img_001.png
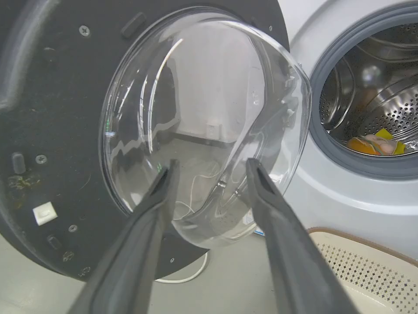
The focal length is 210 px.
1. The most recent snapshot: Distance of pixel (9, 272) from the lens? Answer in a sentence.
That's 668 mm.
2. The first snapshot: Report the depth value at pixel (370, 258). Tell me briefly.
Close to 511 mm.
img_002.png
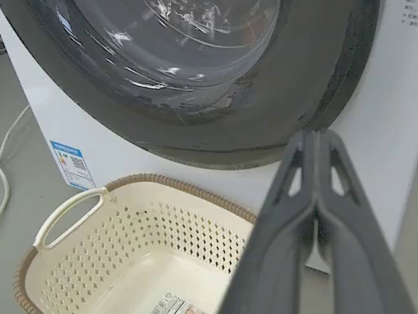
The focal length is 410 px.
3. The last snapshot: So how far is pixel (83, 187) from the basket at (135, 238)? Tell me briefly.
About 175 mm, straight-line.
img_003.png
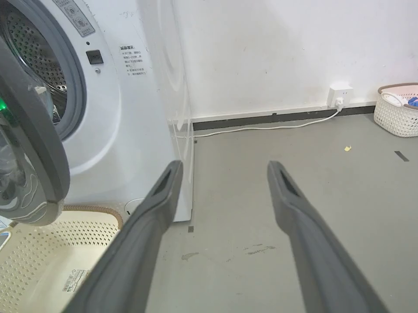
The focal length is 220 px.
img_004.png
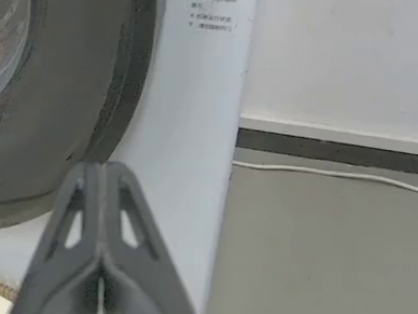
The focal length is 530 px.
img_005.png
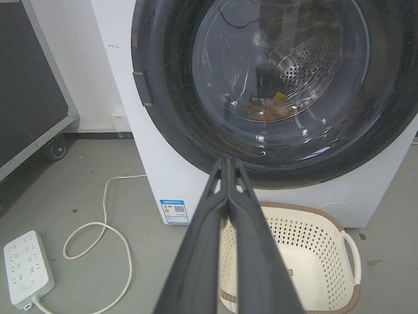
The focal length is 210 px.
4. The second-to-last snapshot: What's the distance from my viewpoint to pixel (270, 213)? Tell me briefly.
About 926 mm.
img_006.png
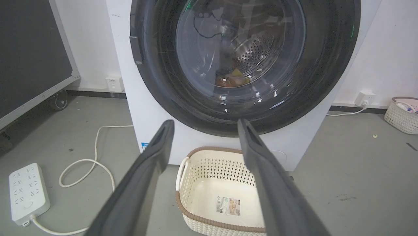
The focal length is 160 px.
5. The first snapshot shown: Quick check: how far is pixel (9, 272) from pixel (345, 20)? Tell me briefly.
Roughly 1128 mm in a straight line.
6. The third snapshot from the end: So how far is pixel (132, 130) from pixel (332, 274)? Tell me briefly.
Estimated: 500 mm.
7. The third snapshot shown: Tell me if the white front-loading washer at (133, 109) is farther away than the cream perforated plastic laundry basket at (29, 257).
no
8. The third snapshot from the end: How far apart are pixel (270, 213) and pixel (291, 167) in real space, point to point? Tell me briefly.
131 mm
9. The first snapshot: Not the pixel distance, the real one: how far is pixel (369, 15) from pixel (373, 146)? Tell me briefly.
Looks like 402 mm.
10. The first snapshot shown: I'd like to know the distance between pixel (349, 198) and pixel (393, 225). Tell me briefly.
approx 110 mm
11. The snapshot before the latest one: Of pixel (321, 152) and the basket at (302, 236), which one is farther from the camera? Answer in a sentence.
The more distant is the basket at (302, 236).
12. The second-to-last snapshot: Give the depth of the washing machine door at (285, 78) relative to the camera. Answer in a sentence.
It's roughly 405 mm from the lens.
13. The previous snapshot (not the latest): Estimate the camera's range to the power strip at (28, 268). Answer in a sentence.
It's 636 mm away.
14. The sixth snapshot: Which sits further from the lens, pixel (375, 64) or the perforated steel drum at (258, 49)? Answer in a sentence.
Pixel (375, 64), it's more distant.
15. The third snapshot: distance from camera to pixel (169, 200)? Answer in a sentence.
I'd estimate 87 mm.
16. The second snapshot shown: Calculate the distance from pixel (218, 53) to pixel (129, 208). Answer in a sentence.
That's roughly 308 mm.
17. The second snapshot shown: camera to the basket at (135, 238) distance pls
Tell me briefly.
721 mm, roughly.
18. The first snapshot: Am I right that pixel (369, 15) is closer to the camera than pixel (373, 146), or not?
yes
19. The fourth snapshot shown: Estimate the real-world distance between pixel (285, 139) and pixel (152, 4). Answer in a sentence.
I'd say 735 mm.
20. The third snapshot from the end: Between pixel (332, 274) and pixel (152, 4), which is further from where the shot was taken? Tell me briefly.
Probably pixel (332, 274).
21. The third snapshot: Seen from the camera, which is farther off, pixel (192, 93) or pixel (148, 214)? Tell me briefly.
Farther: pixel (192, 93)
